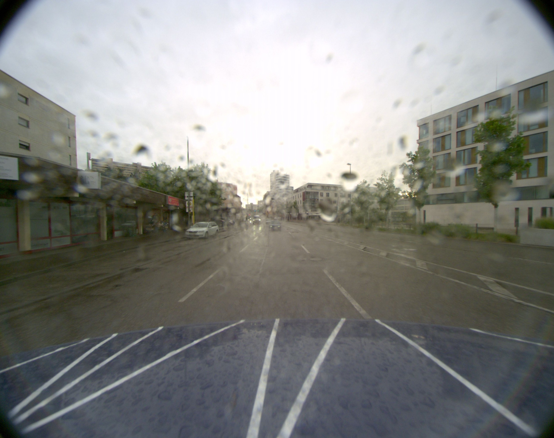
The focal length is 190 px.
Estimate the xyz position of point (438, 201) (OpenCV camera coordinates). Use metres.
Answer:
(29.59, -3.67, 35.86)

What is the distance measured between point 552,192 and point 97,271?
184 ft

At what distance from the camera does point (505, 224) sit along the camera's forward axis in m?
28.8

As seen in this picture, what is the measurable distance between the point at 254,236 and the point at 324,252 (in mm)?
11617

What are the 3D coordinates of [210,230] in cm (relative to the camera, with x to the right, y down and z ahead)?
(-621, 90, 1791)

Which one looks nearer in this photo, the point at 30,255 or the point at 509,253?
the point at 509,253

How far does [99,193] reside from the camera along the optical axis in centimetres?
1066

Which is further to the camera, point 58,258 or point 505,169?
point 505,169

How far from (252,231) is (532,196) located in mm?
39229

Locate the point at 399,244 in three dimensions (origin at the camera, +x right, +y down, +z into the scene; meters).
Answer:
(7.15, 1.37, 11.50)

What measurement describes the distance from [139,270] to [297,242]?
9207 millimetres

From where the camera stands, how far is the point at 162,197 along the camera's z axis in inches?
754

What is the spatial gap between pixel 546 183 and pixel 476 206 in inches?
280

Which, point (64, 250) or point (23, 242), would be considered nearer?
point (23, 242)

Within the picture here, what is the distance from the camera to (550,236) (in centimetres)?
846

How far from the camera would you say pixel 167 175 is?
1245 inches

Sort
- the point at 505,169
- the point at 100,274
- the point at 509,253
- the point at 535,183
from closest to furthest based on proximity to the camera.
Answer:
1. the point at 100,274
2. the point at 509,253
3. the point at 505,169
4. the point at 535,183

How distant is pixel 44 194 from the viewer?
893cm

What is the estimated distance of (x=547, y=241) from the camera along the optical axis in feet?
28.0

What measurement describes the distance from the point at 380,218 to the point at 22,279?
61903mm

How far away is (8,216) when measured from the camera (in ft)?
27.8

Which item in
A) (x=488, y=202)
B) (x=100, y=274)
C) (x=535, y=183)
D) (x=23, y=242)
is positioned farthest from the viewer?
(x=535, y=183)

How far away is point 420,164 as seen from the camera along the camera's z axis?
657 inches
